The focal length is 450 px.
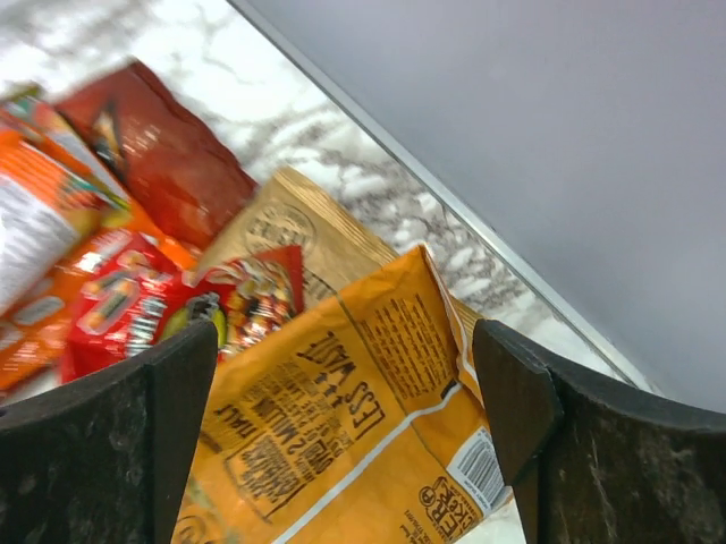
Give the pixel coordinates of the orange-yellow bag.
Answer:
(340, 453)

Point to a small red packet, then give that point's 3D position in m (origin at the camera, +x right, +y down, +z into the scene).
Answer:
(131,306), at (-0.098, 0.014, 0.186)

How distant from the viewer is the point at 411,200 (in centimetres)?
33.5

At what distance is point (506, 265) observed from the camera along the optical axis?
0.33 meters

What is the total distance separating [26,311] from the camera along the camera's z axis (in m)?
0.24

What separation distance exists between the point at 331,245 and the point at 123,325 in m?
0.14

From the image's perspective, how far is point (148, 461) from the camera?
0.10 metres

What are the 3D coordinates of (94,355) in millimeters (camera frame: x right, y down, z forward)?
(-112, 34, 184)

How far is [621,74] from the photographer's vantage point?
0.22 meters

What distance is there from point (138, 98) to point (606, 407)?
13.94 inches

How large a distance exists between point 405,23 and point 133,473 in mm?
313

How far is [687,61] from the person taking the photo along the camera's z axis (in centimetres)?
19.4

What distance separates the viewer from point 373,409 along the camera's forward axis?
218mm

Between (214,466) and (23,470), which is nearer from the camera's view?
(23,470)

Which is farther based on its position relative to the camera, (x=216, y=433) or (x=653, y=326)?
(x=653, y=326)

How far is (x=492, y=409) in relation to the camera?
13.1cm

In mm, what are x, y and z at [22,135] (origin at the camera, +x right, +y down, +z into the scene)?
(-193, -78, 248)

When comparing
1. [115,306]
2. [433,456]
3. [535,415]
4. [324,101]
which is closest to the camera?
[535,415]

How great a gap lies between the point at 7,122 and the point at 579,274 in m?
0.38
